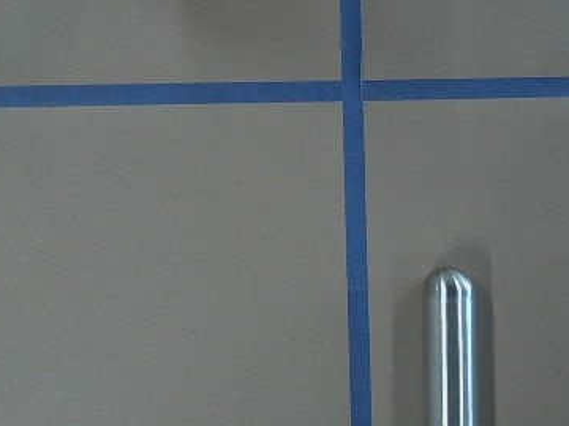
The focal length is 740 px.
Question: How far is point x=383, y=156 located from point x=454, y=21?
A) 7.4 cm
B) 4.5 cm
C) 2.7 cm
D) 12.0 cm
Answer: A

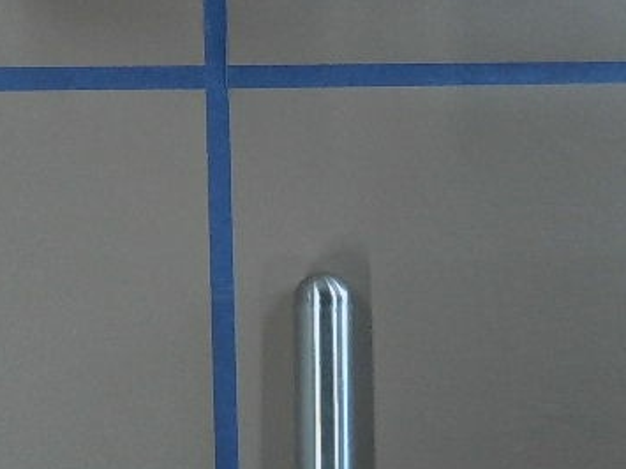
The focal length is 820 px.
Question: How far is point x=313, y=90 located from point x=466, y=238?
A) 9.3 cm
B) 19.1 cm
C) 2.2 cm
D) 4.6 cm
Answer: A

